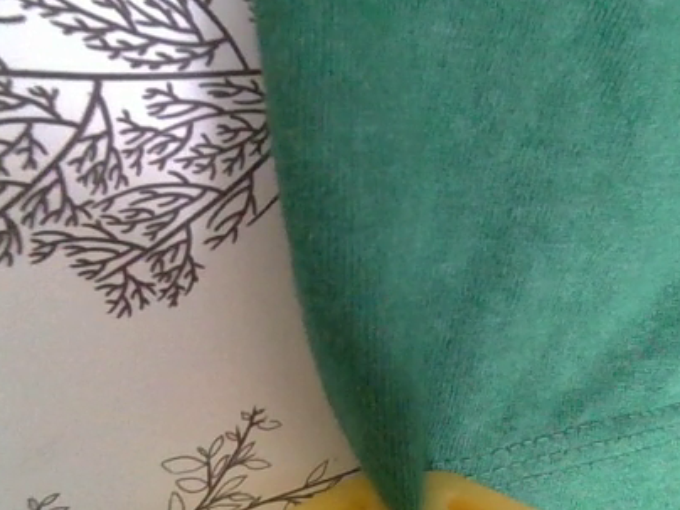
(1) Determine whether pixel x=613, y=96 is positioned at a distance of less than 0.04 meters from the camera.
Solution: No
(2) pixel x=74, y=86 further than 0.04 meters from cam
Solution: Yes
(3) the depth at pixel x=286, y=128 in m? A rough figure will do.
Solution: The camera is 0.07 meters from pixel x=286, y=128.
(4) Compute the depth of pixel x=423, y=135 in camera coordinates. (in m) A rough figure will do.
Solution: Depth: 0.08 meters.
